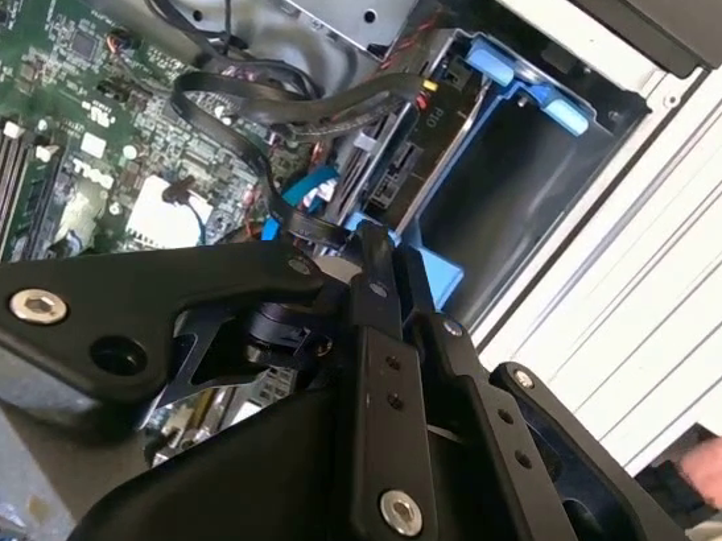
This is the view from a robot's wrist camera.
Operator: Which is the far one, the spot at pixel (544, 73) or the spot at pixel (244, 367)?
Robot: The spot at pixel (544, 73)
Operator: Which is the far one, the spot at pixel (452, 378) or the spot at pixel (677, 285)?
Robot: The spot at pixel (677, 285)
Operator: Which is the far one, the spot at pixel (420, 169) or the spot at pixel (143, 118)?
Robot: The spot at pixel (143, 118)
Operator: Estimate the real-world distance between the spot at pixel (544, 73) and the spot at pixel (420, 169).
Robot: Roughly 0.053 m
Operator: Tell me the distance from the viewpoint to the spot at pixel (102, 190).
Robot: Roughly 0.342 m
Operator: What's the length of the vector from the spot at pixel (452, 378) to the spot at pixel (102, 190)?
Robot: Roughly 0.311 m
